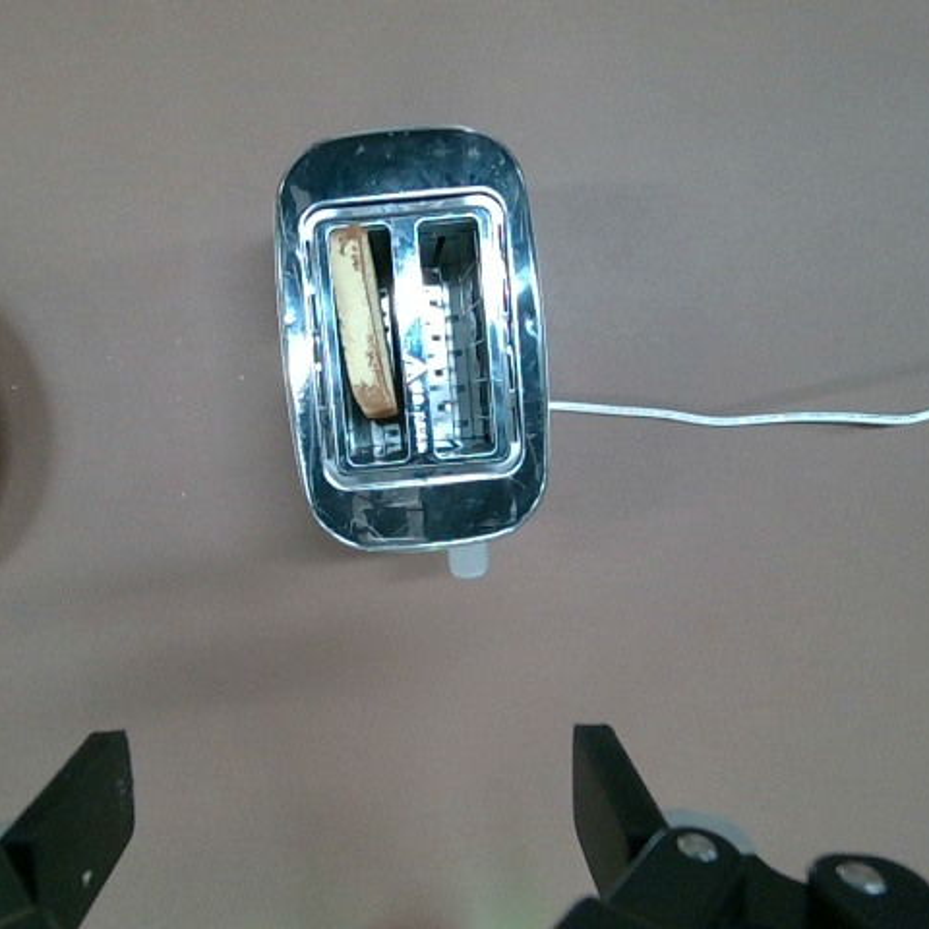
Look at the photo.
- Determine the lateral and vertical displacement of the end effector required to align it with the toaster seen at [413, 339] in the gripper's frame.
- It's 2.0 centimetres right and 10.2 centimetres up in the gripper's frame.
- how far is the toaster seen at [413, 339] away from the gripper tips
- Distance is 31.2 centimetres.
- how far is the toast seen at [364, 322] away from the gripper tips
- Distance is 26.8 centimetres.
